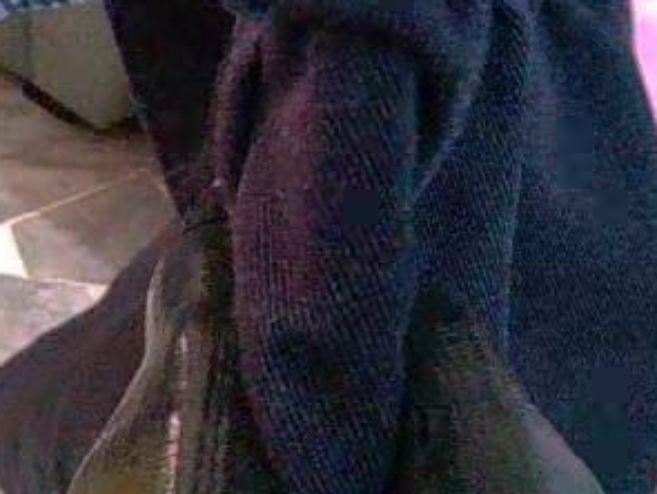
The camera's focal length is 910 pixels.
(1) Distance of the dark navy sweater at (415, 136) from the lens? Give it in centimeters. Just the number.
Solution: 6.8
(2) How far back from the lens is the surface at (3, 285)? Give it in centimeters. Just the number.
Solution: 103.5
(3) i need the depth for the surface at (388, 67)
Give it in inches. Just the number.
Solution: 2.6
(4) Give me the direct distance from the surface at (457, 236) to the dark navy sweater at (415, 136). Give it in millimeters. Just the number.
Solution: 31
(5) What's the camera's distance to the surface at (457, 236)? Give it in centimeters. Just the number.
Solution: 9.8
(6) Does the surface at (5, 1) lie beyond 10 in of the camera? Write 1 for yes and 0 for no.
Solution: 1
